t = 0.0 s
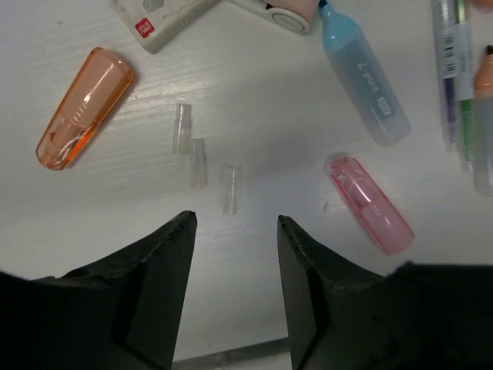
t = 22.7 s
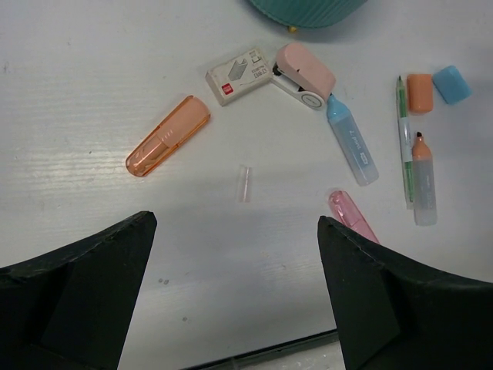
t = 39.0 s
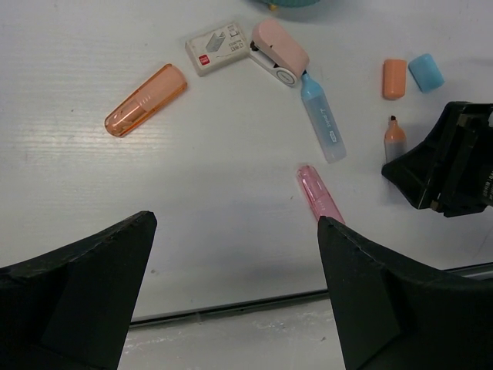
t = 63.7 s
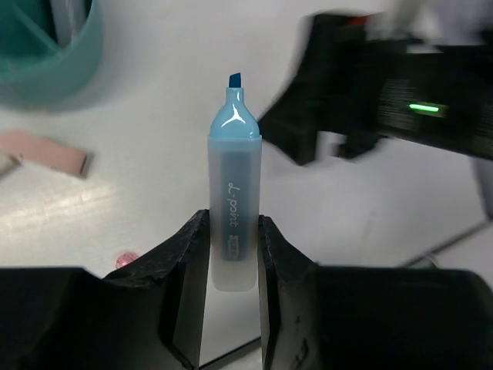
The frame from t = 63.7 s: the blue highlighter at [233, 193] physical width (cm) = 2.2
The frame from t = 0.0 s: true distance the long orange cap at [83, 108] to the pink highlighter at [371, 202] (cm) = 19.8
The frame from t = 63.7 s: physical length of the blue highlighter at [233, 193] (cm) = 10.2
